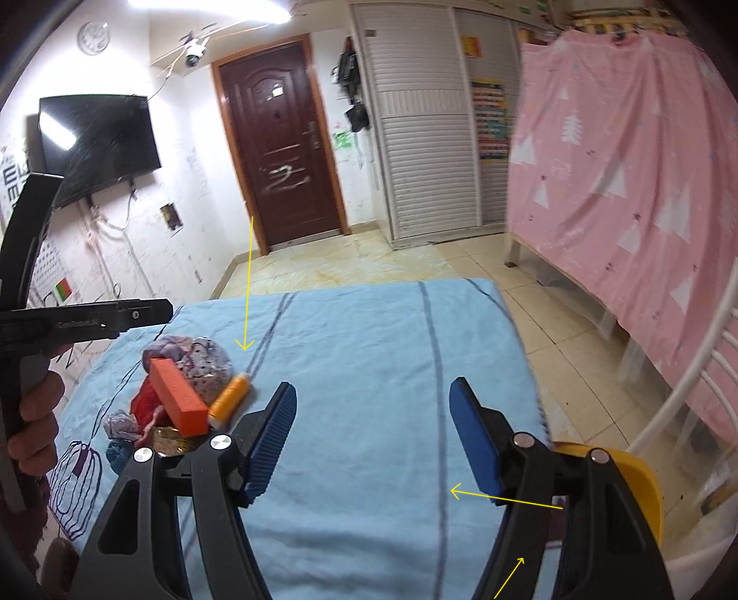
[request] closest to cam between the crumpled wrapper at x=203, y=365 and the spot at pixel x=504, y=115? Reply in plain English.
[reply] I'd say the crumpled wrapper at x=203, y=365.
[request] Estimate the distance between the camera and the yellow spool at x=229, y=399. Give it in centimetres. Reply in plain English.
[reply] Approximately 20.6cm.
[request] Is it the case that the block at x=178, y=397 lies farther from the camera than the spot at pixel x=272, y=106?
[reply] No.
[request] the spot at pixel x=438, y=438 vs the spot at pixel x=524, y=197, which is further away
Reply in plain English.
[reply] The spot at pixel x=524, y=197 is more distant.
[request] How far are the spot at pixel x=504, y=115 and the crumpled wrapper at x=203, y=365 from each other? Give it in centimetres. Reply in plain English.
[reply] 252.1cm or so.
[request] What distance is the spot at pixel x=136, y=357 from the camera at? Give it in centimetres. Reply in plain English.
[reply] That's 29.5cm.
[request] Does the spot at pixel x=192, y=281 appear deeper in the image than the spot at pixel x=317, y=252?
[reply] No.
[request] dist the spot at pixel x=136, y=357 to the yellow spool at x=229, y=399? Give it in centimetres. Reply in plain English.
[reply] It comes to 23.1cm.
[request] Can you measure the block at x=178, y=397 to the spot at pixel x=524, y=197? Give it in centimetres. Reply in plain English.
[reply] ~175.4cm
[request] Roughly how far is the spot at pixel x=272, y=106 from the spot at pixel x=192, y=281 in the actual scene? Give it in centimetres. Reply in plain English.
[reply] Approximately 164.8cm.
